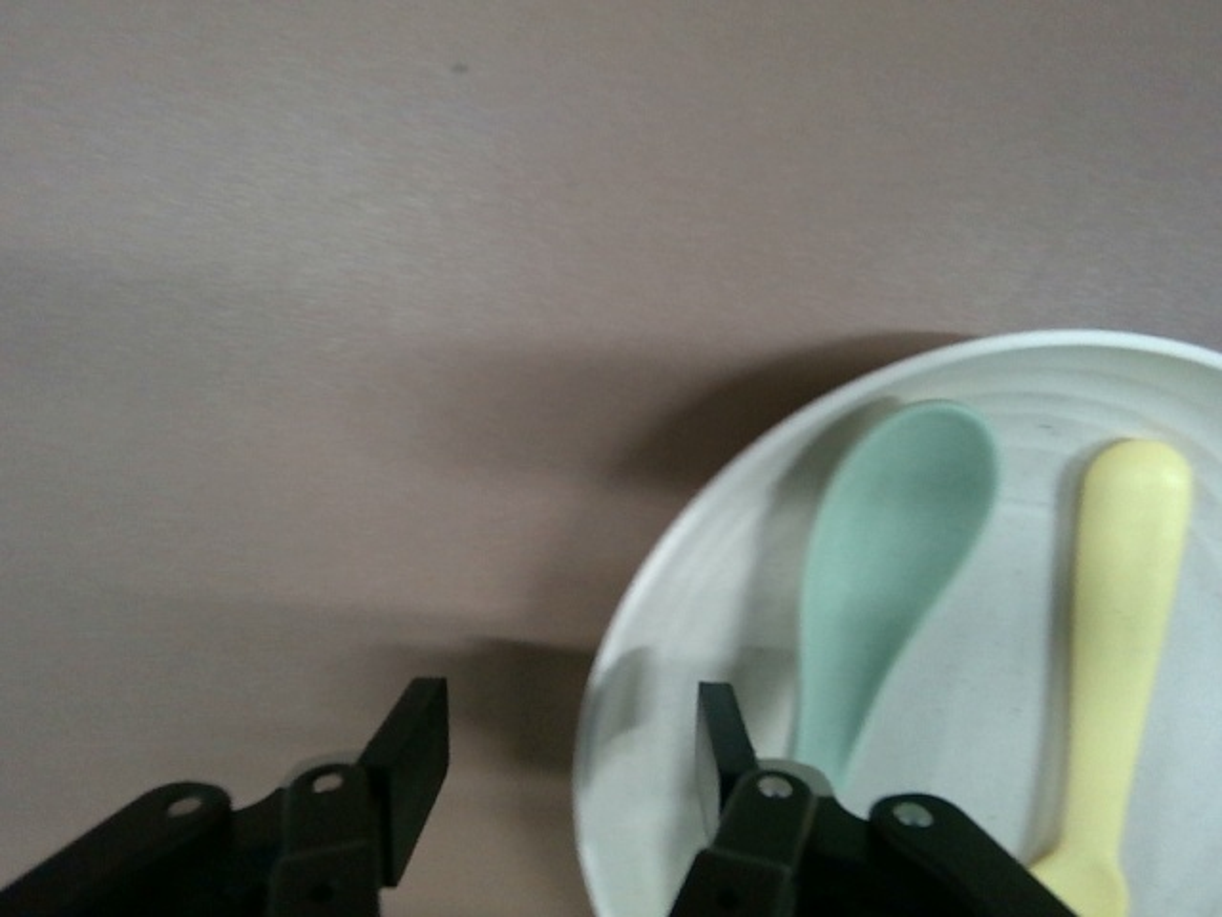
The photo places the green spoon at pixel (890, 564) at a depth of 7 in.
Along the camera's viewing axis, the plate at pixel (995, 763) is 7 in out.
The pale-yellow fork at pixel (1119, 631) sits 7 in from the camera.
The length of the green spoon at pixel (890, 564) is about 3 in.
